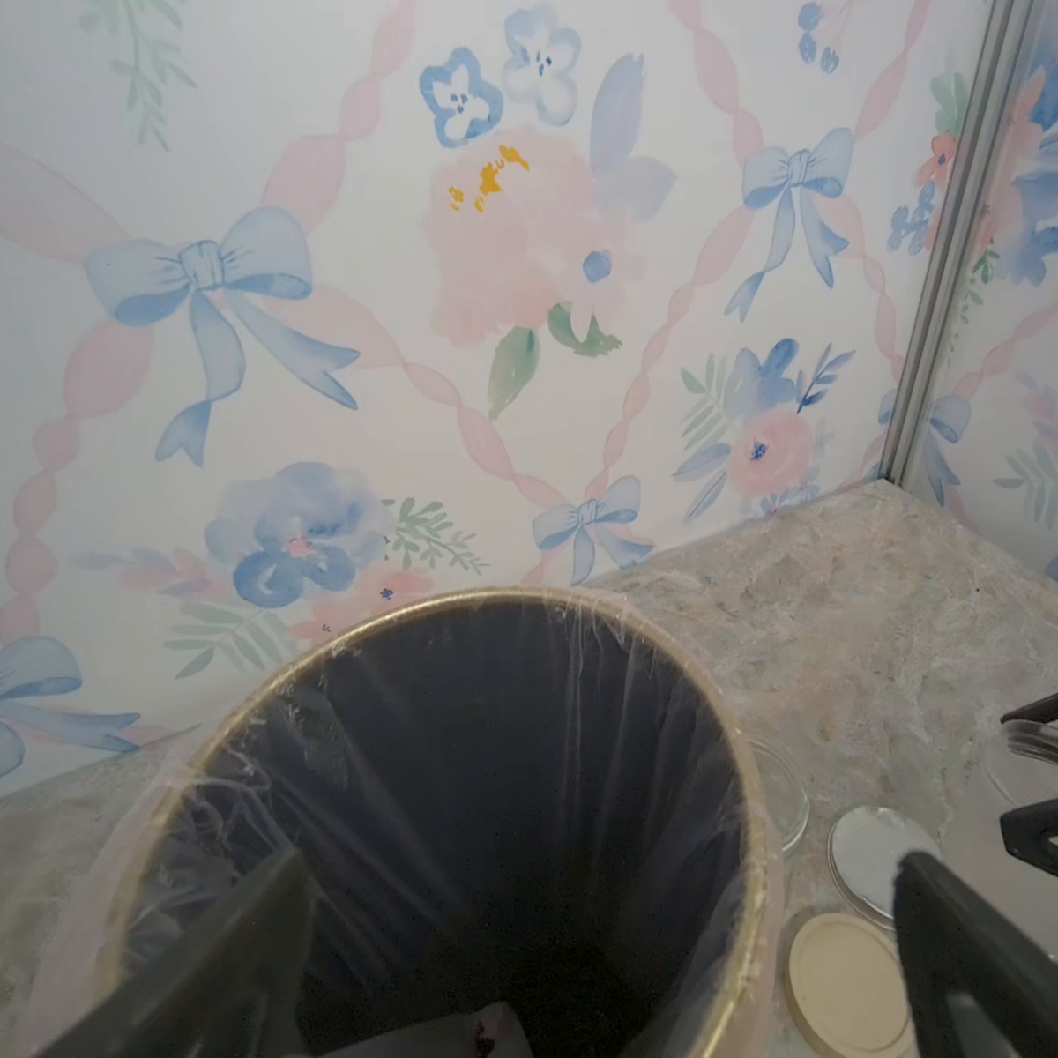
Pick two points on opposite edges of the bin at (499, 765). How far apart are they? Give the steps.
True size ≈ 21.7 cm
Edges: (150, 819), (768, 824)
Size in pixels = √((768 − 150)² + (824 − 819)²) = 618 px
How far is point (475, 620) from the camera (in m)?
0.300
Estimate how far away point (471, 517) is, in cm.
63.3
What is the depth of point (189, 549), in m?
0.517
